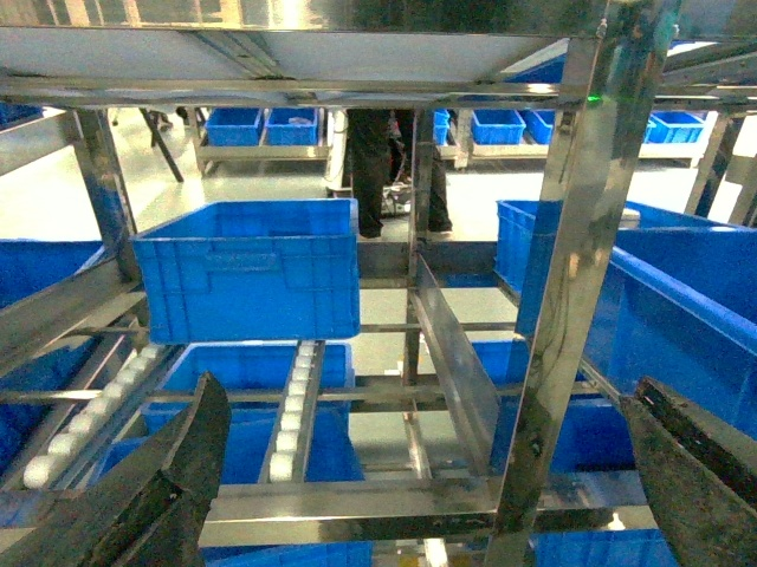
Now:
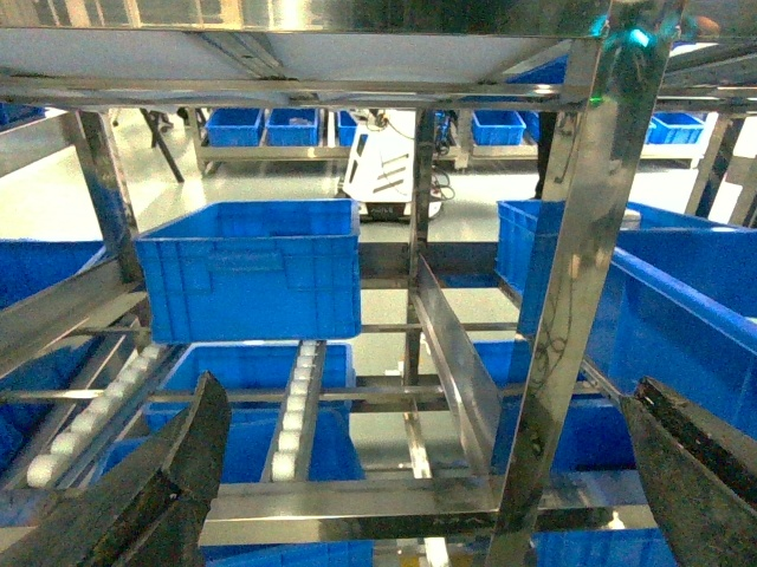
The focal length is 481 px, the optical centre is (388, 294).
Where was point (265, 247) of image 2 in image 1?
[264, 247]
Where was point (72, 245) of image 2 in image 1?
[71, 244]
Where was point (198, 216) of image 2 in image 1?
[196, 216]
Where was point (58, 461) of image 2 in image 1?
[55, 462]
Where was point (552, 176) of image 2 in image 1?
[551, 175]
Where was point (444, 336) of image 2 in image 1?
[443, 335]
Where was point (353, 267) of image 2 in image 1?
[351, 267]
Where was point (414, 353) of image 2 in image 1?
[413, 353]
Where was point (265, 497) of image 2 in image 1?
[264, 498]
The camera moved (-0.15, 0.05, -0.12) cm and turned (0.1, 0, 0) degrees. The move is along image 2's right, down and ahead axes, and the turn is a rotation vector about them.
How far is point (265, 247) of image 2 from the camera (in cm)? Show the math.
Same point in image 1: (264, 247)
Lens distortion: small
With the camera's turn undone = (264, 247) rotated by (-0.1, 0, 0) degrees = (264, 248)
Disparity in x = 264 − 265 = -1 px, too small to triangulate
Depth ≈ 67.7 cm
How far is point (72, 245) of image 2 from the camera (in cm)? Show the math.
Same point in image 1: (71, 244)
Lens distortion: small
With the camera's turn undone = (71, 244) rotated by (-0.1, 0, 0) degrees = (71, 245)
Disparity in x = 71 − 72 = -1 px, too small to triangulate
Depth ≈ 112.1 cm
